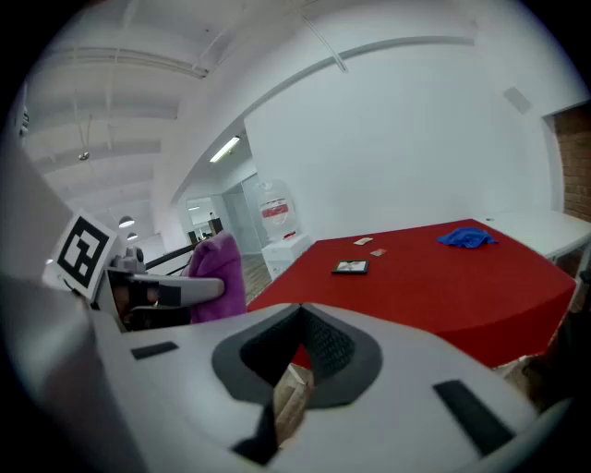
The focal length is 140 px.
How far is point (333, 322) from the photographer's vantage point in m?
0.074

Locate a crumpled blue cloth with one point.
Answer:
[466, 239]

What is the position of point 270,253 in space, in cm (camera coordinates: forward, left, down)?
(106.5, 21.5, 14.7)

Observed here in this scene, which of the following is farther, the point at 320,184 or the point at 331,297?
the point at 320,184

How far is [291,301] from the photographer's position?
498 mm

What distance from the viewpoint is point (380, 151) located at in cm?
76.3

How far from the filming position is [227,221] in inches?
203.42

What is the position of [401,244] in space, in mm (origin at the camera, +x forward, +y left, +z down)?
(655, -561, 52)

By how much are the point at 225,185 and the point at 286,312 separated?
526.0 cm

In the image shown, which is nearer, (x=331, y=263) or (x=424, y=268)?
(x=424, y=268)

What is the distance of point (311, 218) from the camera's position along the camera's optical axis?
3.821 ft

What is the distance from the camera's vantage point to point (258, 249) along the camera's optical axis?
4.864 meters

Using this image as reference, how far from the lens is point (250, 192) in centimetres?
401.4

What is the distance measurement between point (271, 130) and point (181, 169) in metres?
2.297

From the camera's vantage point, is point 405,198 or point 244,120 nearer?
point 405,198

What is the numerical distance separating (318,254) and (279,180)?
613 millimetres

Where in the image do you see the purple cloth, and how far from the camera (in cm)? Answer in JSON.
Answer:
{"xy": [234, 281], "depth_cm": 16.5}

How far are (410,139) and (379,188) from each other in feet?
1.316

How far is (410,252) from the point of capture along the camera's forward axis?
0.546 meters
